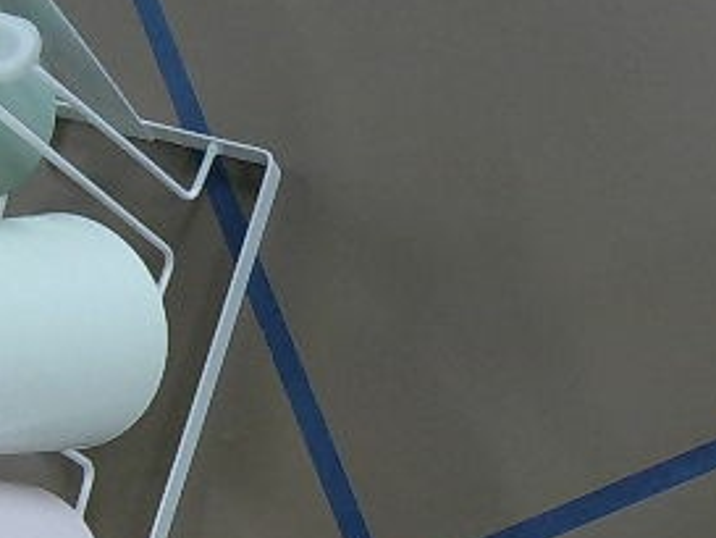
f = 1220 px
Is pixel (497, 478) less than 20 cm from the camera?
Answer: No
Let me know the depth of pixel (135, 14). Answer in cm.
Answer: Approx. 53.1 cm
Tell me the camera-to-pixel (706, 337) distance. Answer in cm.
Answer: Approx. 44.8 cm
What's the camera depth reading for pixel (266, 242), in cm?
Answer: Approx. 48.9 cm
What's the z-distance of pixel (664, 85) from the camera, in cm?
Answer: Approx. 48.3 cm
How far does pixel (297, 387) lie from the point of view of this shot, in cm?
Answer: Approx. 46.8 cm
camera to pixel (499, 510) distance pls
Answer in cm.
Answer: Approx. 44.0 cm
